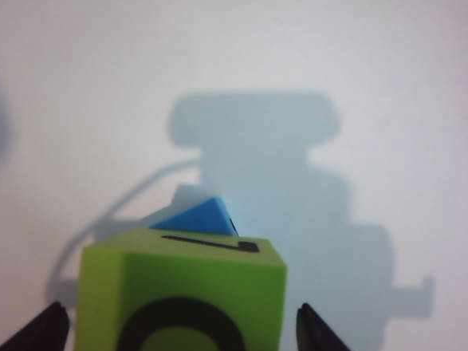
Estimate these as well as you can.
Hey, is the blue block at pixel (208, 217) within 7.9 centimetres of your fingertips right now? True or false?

true

